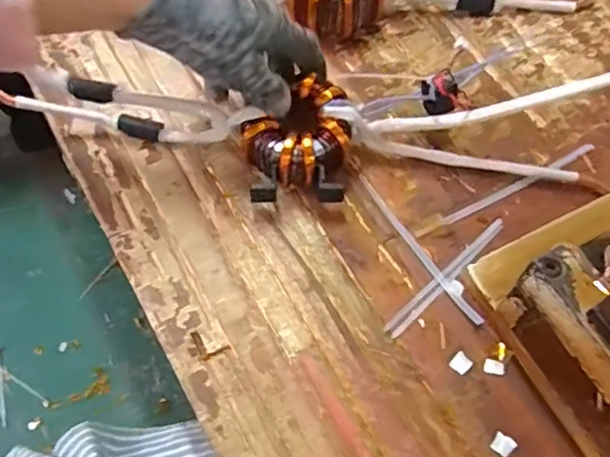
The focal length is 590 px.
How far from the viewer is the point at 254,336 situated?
378 mm

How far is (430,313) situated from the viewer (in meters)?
0.39

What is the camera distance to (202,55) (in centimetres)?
35.2

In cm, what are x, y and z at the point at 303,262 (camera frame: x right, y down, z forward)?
(-0.1, 2.3, 40.6)

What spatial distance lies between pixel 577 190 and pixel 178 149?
29.0 cm

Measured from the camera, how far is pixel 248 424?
35.2 centimetres

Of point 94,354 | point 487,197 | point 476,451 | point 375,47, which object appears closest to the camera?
point 476,451

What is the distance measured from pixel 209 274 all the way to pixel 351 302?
9.7cm

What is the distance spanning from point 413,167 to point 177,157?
0.17m

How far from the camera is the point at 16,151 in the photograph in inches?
51.39

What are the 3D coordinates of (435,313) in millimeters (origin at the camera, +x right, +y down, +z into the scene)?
(84, 55, 385)

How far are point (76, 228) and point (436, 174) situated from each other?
937 mm

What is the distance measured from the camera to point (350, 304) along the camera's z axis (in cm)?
39.1

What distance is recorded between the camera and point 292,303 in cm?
39.2

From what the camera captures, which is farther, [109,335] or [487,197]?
[109,335]

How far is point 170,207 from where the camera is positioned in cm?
42.3

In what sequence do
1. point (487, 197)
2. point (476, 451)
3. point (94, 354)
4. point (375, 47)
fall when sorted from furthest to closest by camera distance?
point (94, 354) > point (375, 47) > point (487, 197) > point (476, 451)

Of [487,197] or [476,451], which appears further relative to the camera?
[487,197]

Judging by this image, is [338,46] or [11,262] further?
[11,262]

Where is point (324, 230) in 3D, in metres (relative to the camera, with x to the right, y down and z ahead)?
(0.014, 0.002, 0.418)

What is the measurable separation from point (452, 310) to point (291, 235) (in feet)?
0.39

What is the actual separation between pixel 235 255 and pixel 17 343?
0.86m

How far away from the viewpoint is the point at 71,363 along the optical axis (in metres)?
1.05
